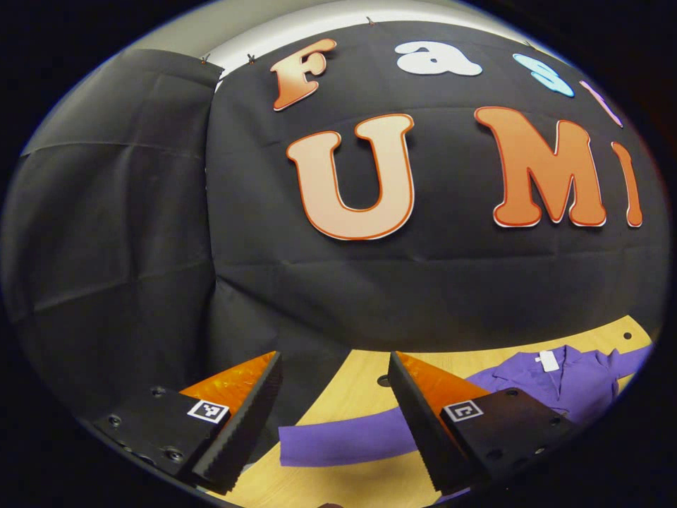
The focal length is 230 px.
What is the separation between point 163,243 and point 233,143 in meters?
0.44

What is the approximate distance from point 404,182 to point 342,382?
0.58 m

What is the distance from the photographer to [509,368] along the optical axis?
1.219 feet

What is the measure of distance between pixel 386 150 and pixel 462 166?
182 millimetres

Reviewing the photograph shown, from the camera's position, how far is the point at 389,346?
0.62 meters

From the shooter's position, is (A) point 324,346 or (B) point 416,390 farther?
(A) point 324,346

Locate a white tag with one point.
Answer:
(548,360)

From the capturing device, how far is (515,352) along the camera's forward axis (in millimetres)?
440

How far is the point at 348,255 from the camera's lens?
580 mm

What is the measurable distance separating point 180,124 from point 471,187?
3.076 feet

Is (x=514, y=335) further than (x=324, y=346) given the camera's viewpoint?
No

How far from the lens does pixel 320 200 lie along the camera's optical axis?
1.876ft

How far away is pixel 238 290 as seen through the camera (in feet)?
2.35

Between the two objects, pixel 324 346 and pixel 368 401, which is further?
pixel 324 346

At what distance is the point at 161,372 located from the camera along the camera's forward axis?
0.43 meters

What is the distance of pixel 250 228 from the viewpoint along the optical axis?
658 mm

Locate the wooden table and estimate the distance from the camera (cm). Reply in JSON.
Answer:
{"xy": [355, 381], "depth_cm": 49.2}

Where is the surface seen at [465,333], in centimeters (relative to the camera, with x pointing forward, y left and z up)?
(52.2, -35.4, -24.8)

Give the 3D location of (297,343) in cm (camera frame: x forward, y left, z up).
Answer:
(70.4, 13.7, -34.4)
